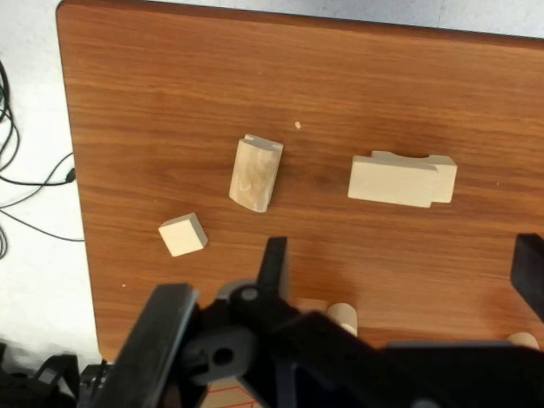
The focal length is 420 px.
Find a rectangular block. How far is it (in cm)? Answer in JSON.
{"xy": [392, 181], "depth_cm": 29.7}
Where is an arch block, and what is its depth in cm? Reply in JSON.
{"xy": [445, 182], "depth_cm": 30.6}
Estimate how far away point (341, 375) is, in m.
0.078
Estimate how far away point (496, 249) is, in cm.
36.1
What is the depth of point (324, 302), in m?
0.396
